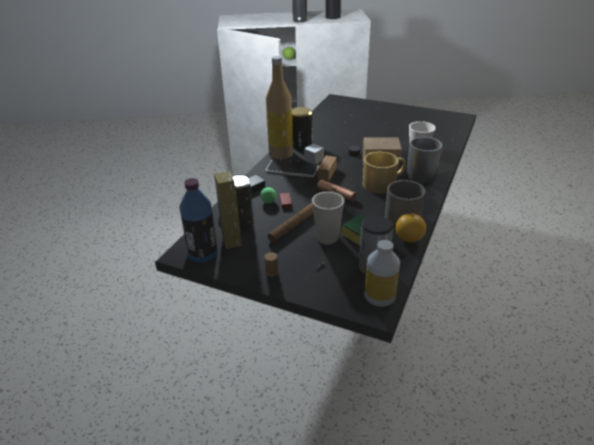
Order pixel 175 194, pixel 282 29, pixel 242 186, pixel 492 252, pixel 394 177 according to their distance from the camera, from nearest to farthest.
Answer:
pixel 242 186
pixel 394 177
pixel 492 252
pixel 282 29
pixel 175 194

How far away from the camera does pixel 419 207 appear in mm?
1215

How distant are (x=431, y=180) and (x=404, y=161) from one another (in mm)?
95

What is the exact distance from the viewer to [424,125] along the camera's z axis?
61.66 inches

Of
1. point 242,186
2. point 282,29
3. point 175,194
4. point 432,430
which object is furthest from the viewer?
point 175,194

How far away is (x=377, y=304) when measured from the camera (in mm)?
1030

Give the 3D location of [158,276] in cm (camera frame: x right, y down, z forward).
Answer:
(-59.9, 23.4, 218.1)

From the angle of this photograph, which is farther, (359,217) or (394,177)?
(394,177)

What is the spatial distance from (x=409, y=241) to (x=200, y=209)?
48.5 centimetres

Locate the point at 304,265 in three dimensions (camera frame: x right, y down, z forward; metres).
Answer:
(0.018, 0.097, 1.139)

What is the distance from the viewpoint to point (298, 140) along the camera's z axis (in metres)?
1.573

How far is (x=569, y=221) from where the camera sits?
245.3cm

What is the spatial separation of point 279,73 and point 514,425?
1289 millimetres

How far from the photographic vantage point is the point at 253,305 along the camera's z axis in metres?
2.027

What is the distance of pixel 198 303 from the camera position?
204.2cm

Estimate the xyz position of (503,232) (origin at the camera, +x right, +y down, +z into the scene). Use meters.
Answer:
(0.978, 0.046, 2.391)

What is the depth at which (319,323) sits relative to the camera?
1942 millimetres

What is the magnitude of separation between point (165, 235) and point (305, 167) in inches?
45.87

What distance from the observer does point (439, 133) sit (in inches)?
65.89

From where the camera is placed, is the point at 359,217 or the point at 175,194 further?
the point at 175,194

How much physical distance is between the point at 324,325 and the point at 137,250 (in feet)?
3.174

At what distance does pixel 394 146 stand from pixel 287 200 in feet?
1.220
